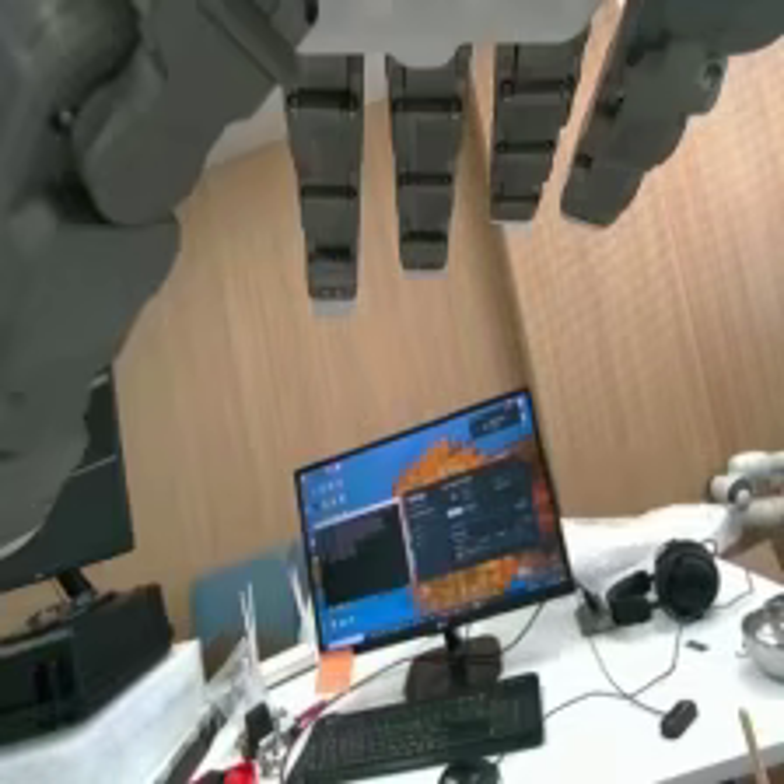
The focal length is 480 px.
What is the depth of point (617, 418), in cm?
245.0
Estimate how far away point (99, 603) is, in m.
1.10
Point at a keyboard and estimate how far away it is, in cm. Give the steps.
Position in the image: (505, 715)
Edges: (301, 758), (541, 708)
Apparent size = sqrt((541 - 301)^2 + (758 - 708)^2) = 245 px
True size ≈ 43.5 cm
Depth = focal length * true size / apparent size = 480 * 43.5 / 245 = 85.2 cm
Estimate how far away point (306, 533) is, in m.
1.09
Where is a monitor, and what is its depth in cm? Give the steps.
Position in the image: (453, 519)
Edges: (311, 555), (555, 492)
Apparent size = sqrt((555 - 311)^2 + (555 - 492)^2) = 252 px
True size ≈ 53.7 cm
Depth = focal length * true size / apparent size = 480 * 53.7 / 252 = 102.3 cm
